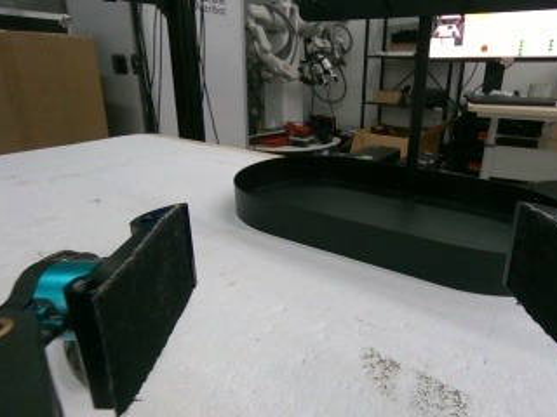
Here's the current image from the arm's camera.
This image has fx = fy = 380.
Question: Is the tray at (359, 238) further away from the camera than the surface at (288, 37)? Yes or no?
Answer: No

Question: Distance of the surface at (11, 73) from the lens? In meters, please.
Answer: 1.624 m

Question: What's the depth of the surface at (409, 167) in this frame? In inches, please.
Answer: 14.6 in

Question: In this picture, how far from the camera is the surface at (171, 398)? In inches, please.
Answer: 6.4 in

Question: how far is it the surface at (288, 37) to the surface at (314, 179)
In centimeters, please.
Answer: 266.9 cm

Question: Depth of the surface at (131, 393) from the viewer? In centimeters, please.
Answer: 6.9 cm

